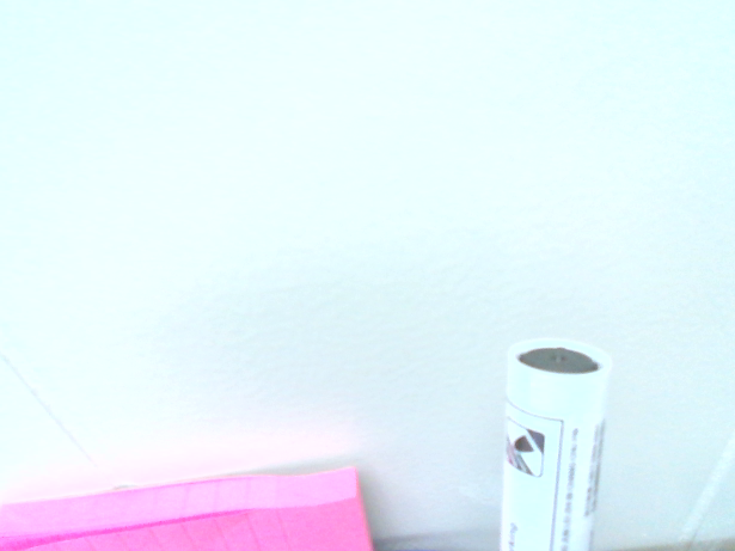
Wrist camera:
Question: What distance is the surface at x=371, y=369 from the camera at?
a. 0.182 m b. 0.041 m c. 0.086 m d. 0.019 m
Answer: a

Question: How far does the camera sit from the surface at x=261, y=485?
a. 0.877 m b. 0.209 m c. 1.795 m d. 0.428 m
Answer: b

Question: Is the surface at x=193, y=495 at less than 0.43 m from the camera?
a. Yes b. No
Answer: a

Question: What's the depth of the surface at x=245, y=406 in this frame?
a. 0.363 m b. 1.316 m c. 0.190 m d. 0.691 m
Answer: c

